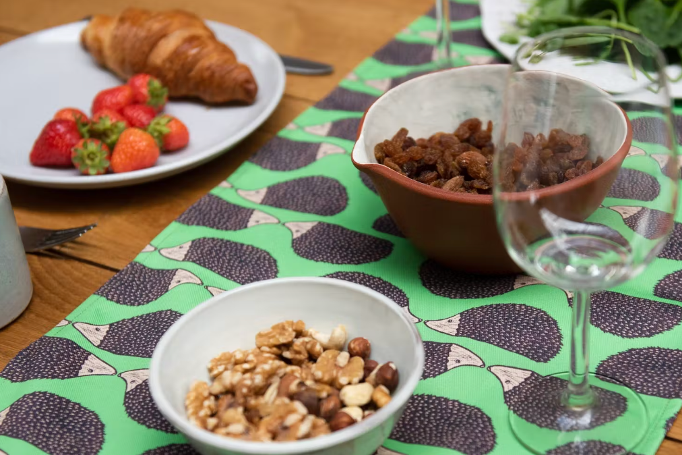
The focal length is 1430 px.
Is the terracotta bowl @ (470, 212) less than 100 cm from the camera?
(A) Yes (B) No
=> (A) Yes
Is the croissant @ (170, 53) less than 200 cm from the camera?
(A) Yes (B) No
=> (A) Yes
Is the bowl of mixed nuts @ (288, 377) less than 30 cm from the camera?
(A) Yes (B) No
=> (B) No
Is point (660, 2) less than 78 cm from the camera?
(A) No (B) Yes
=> (A) No
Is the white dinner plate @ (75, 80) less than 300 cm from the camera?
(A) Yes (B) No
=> (A) Yes
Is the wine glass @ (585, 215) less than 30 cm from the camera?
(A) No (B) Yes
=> (A) No
